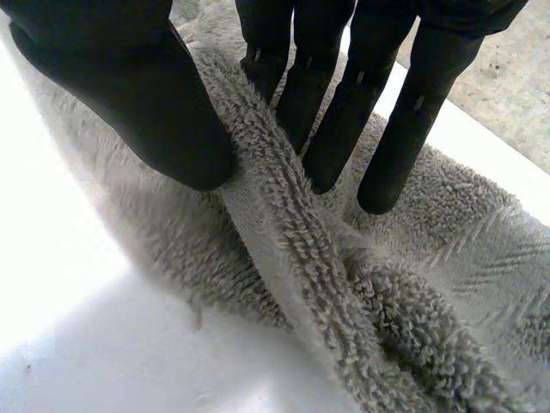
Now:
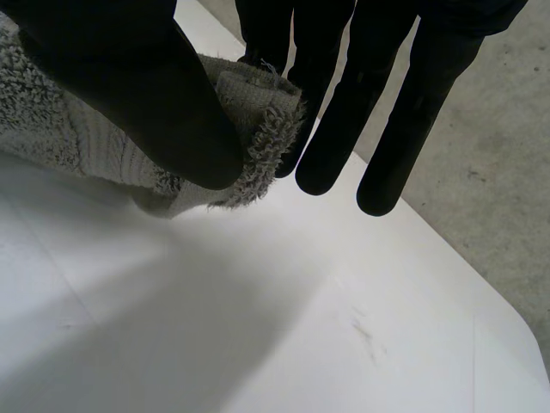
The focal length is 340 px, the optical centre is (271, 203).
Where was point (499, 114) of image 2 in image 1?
out of view
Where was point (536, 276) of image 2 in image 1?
out of view
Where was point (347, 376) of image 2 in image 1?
out of view
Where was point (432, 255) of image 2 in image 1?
out of view
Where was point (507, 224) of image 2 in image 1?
out of view
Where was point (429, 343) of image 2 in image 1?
out of view
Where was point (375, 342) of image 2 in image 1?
out of view
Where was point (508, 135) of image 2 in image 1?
out of view
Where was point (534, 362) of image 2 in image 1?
out of view
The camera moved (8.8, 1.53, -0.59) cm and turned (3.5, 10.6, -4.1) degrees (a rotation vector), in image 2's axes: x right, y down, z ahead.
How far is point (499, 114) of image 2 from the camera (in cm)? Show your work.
Match in image 1: out of view, so can't triangulate
Depth ~ 50.6 cm
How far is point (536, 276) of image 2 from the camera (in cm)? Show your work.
Match in image 1: out of view, so can't triangulate
Depth ~ 52.8 cm
